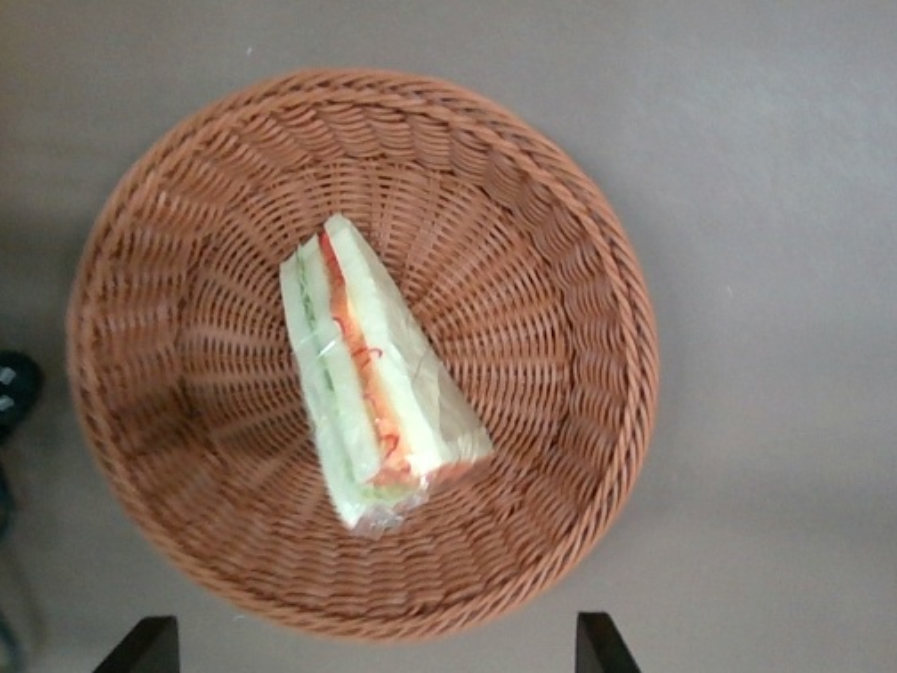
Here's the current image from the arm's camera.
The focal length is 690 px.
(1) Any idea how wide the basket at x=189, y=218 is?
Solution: About 28.5 centimetres across.
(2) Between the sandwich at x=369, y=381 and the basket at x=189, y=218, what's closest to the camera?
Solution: The sandwich, it seems.
